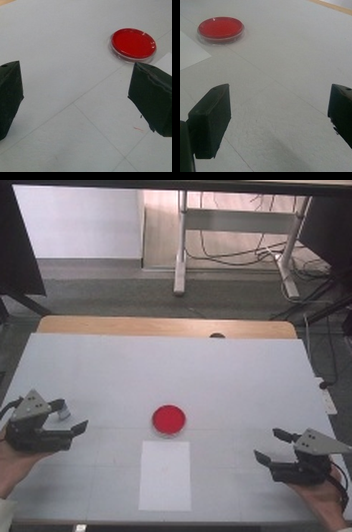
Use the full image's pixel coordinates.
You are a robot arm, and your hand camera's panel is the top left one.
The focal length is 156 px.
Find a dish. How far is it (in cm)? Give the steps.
Position in the image: (133, 44)
Endpoints: (111, 45), (155, 45)
Apparent size = 155 - 111 = 44 px
Actual size: about 7.7 cm
Distance from the camera = focal length * actual size / apparent size = 156 * 7.7 / 44 = 27.3 cm
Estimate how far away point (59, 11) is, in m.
0.34
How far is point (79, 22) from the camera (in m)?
0.32
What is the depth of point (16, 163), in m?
0.17
